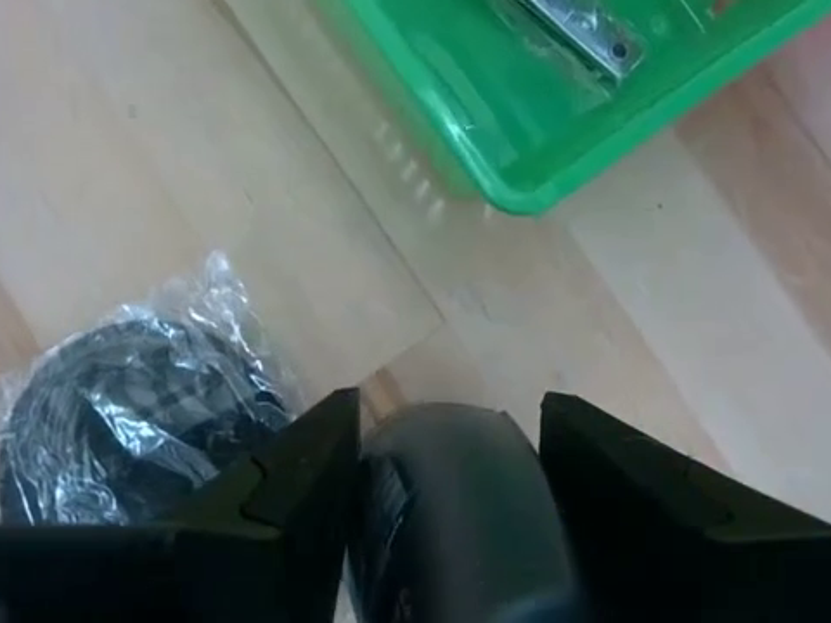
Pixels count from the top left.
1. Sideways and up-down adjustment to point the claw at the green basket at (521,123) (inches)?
0.9 inches to the right, then 2.0 inches up
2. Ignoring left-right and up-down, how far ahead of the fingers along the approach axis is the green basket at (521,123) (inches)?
2.4 inches
